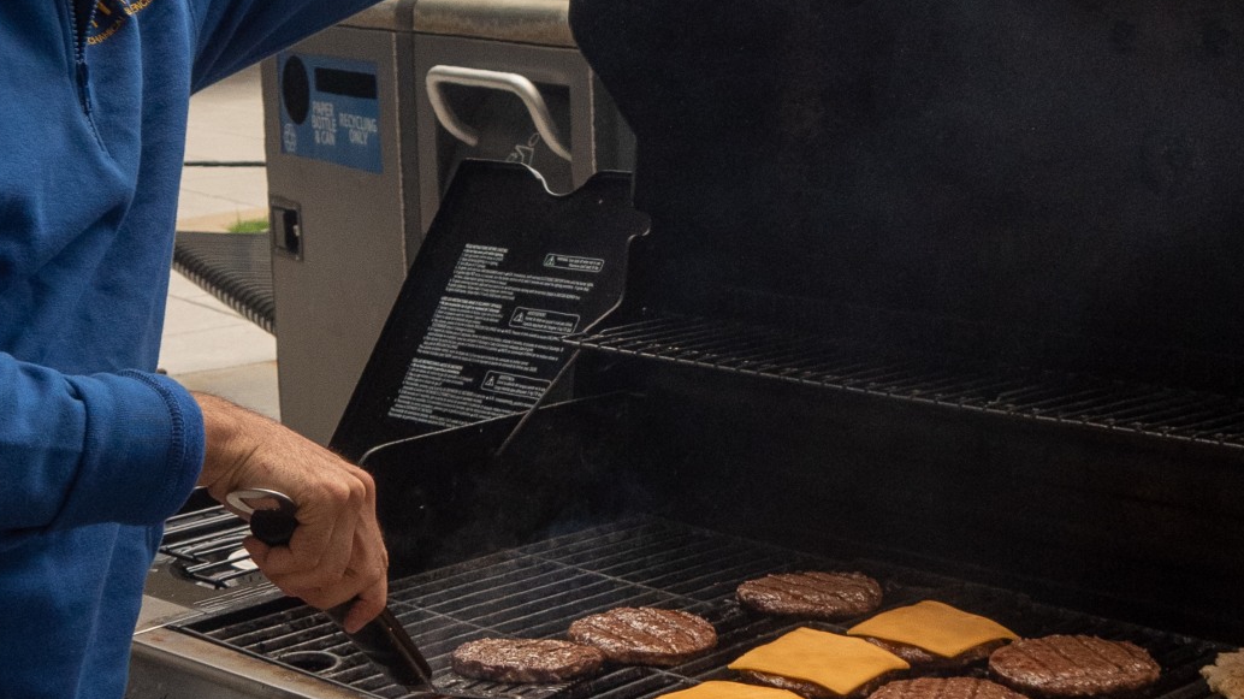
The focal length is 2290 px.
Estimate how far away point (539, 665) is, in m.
2.021
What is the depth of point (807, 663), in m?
1.996
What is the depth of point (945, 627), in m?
2.088
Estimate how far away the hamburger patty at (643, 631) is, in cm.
209.2
